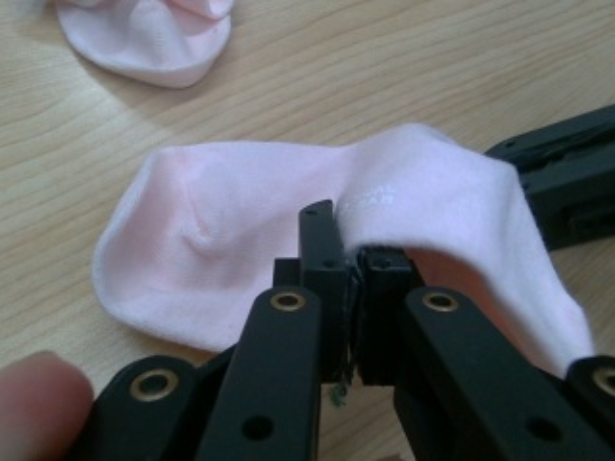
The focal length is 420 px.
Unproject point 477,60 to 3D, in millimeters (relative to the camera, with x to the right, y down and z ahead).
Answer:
(77, -77, 191)

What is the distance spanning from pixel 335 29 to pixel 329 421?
164 millimetres

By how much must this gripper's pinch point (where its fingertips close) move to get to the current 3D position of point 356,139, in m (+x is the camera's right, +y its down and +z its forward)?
(0.011, -0.040, 0.041)

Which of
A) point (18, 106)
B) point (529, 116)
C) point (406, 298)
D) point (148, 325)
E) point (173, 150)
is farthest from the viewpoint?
point (529, 116)

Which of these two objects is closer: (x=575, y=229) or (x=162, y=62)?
(x=575, y=229)

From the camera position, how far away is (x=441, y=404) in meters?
0.062

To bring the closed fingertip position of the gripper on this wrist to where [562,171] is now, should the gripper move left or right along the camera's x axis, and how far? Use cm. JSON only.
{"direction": "right", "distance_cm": 5.3}

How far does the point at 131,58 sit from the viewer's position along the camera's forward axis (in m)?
0.151

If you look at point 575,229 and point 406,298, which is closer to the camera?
point 406,298

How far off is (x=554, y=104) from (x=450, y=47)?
0.171 feet

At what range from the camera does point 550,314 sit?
0.082 m

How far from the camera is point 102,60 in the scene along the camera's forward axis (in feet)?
0.496

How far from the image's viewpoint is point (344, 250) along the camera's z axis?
0.086m

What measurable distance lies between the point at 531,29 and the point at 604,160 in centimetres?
15.1

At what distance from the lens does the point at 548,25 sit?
216 millimetres

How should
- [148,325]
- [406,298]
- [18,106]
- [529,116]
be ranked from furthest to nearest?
1. [529,116]
2. [18,106]
3. [148,325]
4. [406,298]

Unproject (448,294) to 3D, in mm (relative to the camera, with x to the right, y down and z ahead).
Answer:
(25, 11, 73)

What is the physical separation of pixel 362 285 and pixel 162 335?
4.6cm

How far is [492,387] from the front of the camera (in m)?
0.053

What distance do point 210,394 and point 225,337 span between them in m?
0.029

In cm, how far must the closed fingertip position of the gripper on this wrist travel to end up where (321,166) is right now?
2.5

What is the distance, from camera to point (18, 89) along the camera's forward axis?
0.145m

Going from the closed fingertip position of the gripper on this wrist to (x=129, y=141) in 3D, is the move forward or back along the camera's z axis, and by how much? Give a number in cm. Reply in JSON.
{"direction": "forward", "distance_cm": 2.6}

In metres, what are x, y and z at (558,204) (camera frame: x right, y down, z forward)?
(0.059, -0.006, 0.100)

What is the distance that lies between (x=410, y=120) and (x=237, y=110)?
6.7cm

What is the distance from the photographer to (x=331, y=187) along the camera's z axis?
0.106m

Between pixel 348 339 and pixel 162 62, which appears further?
pixel 162 62
